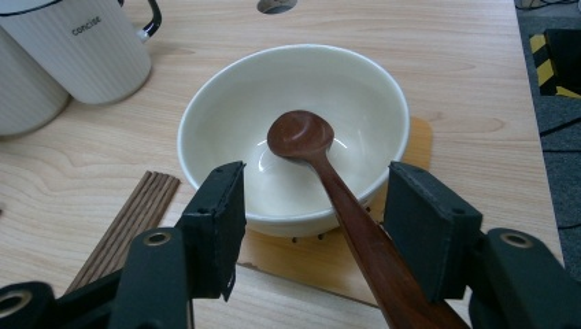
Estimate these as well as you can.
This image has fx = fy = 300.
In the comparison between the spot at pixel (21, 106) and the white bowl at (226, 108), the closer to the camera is the white bowl at (226, 108).
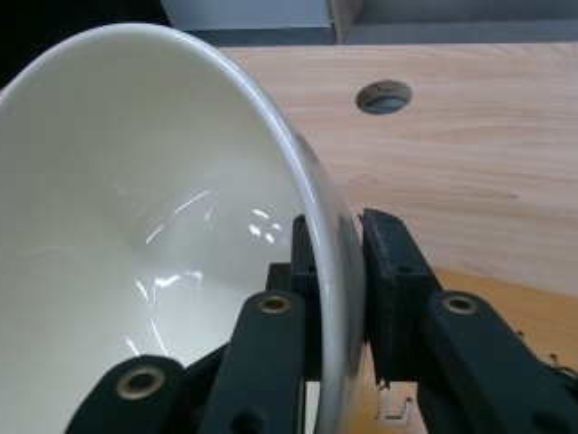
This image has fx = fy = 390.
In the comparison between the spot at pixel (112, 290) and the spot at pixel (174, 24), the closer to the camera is the spot at pixel (112, 290).
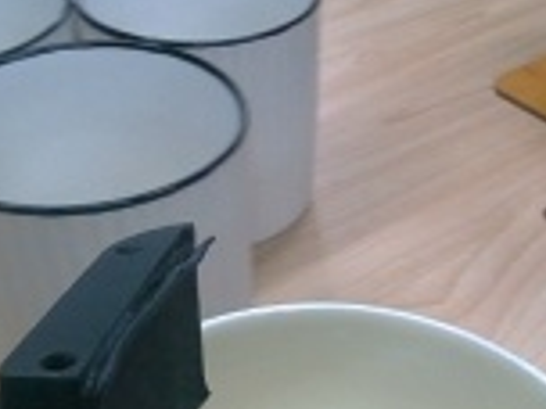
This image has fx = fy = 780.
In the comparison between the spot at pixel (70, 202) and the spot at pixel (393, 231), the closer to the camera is the spot at pixel (70, 202).
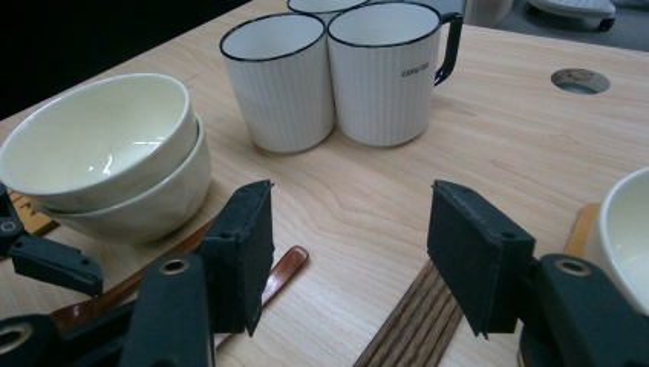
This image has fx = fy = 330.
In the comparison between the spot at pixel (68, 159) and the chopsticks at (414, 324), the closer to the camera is the chopsticks at (414, 324).
